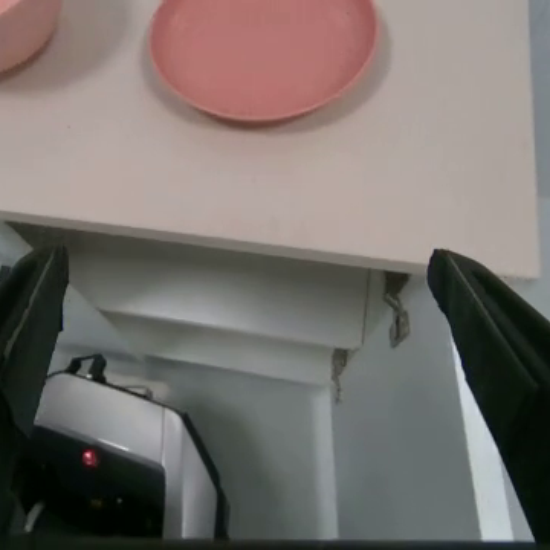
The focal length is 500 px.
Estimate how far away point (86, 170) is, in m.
0.370
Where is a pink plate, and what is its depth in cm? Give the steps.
Position in the image: (258, 60)
Edge pixels: (155, 61), (368, 61)
Size in the image = 368 - 155 = 213 px
Actual size ≈ 16.3 cm
Depth = focal length · actual size / size in the image = 500 · 16.3 / 213 = 38.3 cm
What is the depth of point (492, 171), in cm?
35.2
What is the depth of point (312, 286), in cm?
70.8
